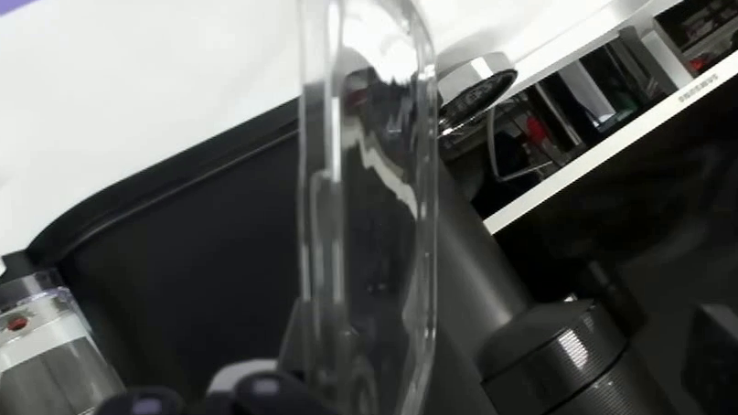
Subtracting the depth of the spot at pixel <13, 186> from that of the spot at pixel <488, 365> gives 0.08 meters.
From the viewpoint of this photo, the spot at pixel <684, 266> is 0.64 meters away.
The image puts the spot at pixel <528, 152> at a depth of 2.17 meters.
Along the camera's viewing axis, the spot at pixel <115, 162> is 0.35 meters out.
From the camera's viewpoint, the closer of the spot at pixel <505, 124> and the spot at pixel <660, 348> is the spot at pixel <660, 348>.
